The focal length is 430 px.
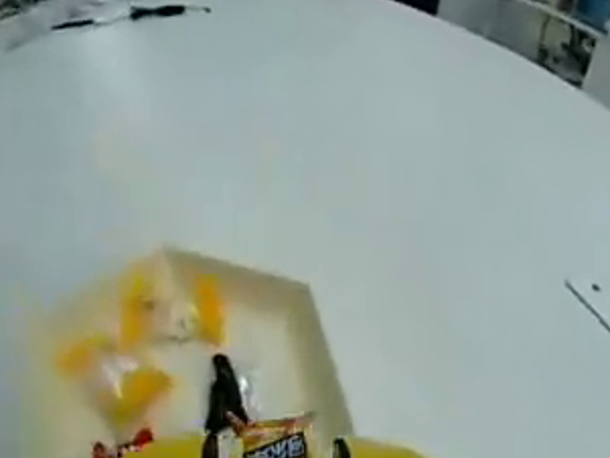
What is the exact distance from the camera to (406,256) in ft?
1.225

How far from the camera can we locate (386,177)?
460 mm

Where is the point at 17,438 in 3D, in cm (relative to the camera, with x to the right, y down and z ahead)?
(-19.3, 14.1, 21.6)

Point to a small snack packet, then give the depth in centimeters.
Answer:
(274, 452), 11.8 centimeters

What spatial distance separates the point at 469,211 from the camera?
0.429 meters

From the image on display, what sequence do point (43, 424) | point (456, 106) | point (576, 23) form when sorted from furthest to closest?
1. point (576, 23)
2. point (456, 106)
3. point (43, 424)

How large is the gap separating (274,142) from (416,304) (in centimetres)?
26.2

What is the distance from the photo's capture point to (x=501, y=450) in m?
0.241

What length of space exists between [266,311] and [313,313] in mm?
41

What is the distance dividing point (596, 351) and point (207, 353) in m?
0.327

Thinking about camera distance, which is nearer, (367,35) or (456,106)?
(456,106)

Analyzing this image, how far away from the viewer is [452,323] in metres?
0.321

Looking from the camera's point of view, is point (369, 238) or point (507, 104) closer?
point (369, 238)

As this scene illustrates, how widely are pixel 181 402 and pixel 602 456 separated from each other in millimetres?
312

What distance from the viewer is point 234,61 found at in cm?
69.2

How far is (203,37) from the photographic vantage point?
0.799 meters

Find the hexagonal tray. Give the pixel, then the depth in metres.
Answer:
[298, 313], 0.292 metres

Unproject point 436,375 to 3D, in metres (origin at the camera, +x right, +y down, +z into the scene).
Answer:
(0.096, 0.104, 0.285)

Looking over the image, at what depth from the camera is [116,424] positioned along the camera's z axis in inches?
8.99
